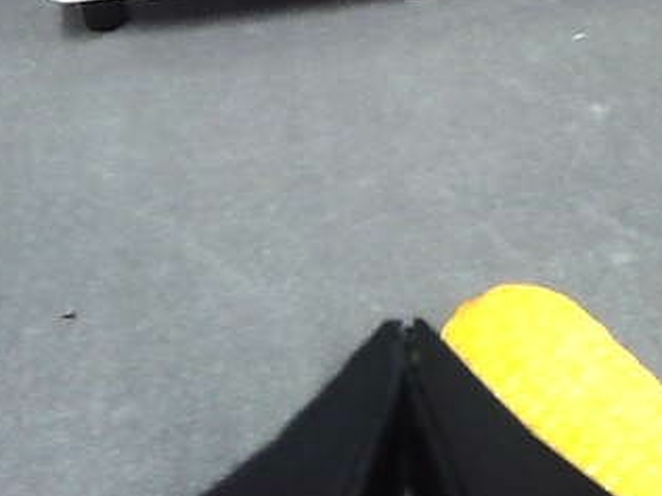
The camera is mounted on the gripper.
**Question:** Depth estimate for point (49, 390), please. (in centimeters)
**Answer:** ~27.2 centimeters

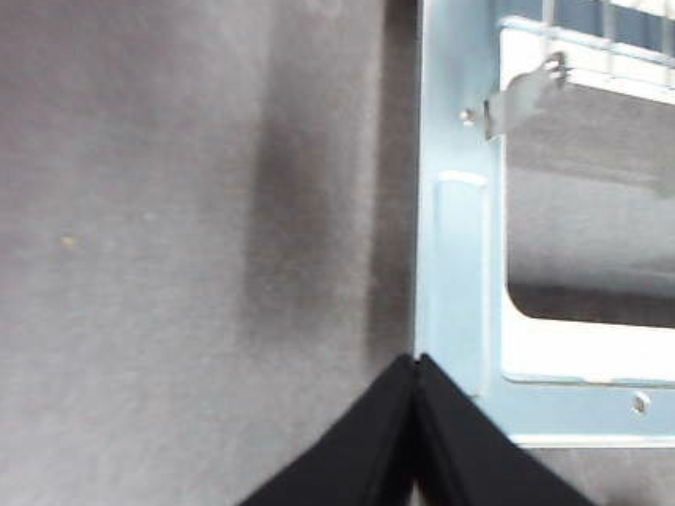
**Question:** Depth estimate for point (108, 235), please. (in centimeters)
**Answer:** ~23.9 centimeters

